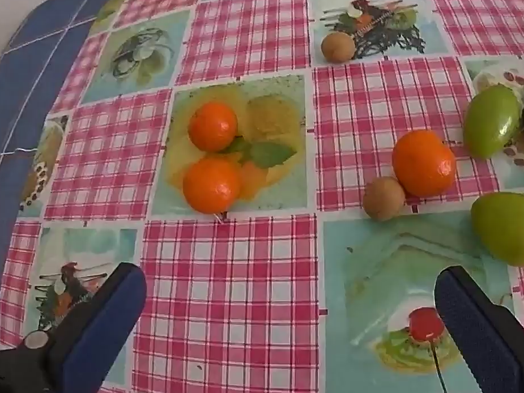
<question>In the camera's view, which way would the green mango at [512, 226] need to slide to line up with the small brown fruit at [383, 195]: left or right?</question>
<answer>Left.</answer>
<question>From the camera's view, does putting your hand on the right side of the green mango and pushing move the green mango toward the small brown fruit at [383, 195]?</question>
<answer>Yes.</answer>
